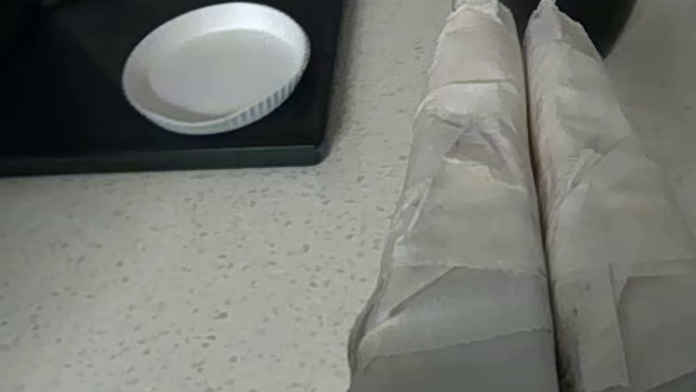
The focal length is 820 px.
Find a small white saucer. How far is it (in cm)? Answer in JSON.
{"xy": [216, 66], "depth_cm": 44.1}
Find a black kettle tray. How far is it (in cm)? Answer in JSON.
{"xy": [34, 117], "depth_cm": 42.2}
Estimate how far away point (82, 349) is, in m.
0.327
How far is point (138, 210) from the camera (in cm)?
37.5
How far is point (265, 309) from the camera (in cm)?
33.7
